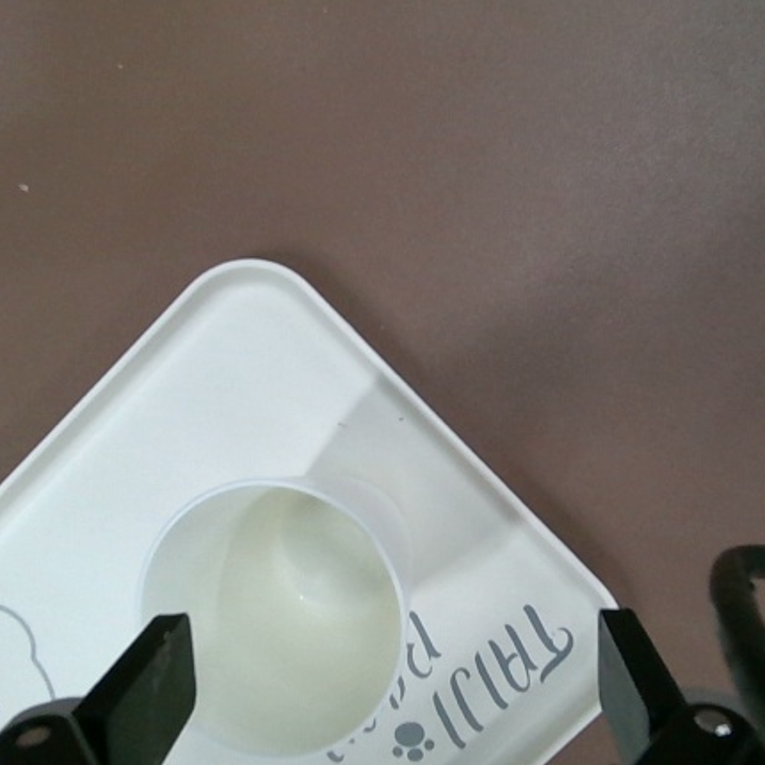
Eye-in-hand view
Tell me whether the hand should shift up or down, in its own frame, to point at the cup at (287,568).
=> down
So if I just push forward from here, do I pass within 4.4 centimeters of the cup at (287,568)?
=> no
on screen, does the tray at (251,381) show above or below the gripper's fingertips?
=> above
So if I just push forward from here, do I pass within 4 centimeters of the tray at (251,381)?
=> no
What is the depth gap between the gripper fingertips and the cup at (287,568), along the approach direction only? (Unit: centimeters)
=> 10.2
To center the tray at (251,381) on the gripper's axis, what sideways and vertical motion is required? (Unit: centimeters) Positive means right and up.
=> [-6.2, 4.3]
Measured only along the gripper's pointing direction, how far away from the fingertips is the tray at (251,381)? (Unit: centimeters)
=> 11.3
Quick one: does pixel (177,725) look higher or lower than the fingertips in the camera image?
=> lower
